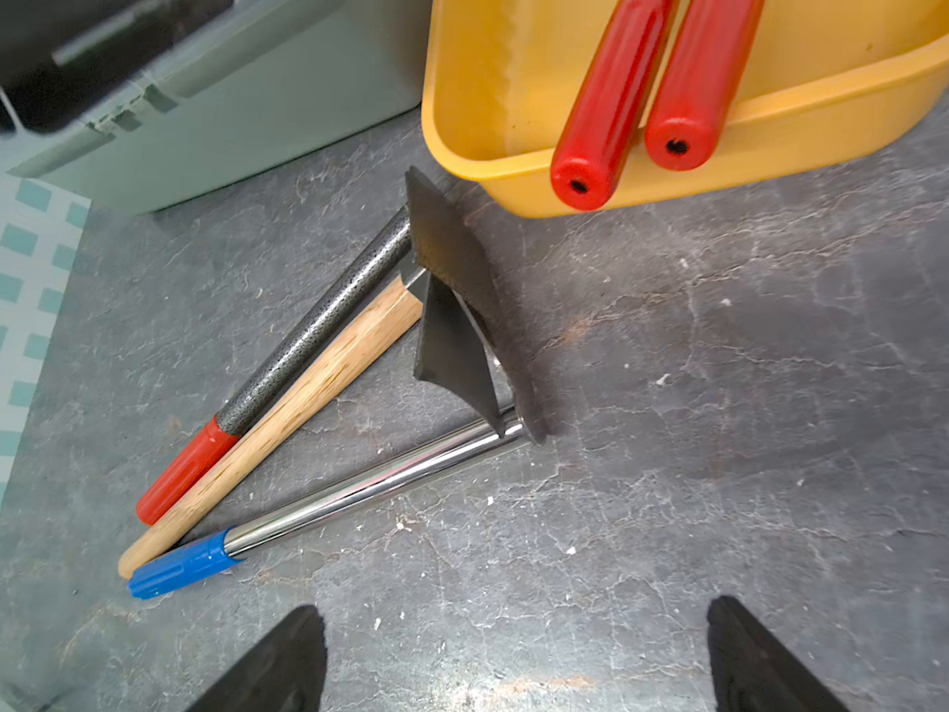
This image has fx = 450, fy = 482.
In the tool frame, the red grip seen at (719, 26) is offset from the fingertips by 7.2 cm right, 12.3 cm up and 13.1 cm forward.
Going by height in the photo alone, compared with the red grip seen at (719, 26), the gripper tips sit lower.
